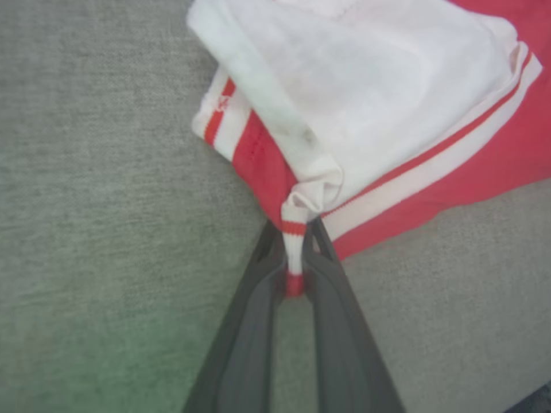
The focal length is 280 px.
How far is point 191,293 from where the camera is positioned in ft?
0.315

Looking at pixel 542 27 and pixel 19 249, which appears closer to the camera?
pixel 19 249

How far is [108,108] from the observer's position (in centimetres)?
9.7

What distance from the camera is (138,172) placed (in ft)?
0.316

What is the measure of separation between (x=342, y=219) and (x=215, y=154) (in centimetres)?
5.3

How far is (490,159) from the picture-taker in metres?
0.122

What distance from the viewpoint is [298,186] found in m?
0.097

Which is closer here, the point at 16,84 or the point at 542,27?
the point at 16,84

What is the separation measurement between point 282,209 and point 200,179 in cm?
3.0

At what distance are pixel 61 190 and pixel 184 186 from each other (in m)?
0.036

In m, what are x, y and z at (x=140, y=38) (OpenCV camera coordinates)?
(-0.048, -0.060, 0.102)

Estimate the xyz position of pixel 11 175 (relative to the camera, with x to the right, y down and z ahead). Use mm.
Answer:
(-79, -9, 90)

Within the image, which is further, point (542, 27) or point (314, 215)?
point (542, 27)

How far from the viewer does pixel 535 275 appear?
128 mm

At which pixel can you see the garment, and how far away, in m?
[401,86], 0.101 m

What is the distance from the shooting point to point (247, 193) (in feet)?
0.335

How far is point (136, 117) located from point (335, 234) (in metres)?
0.081

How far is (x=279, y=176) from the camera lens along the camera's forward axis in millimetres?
96
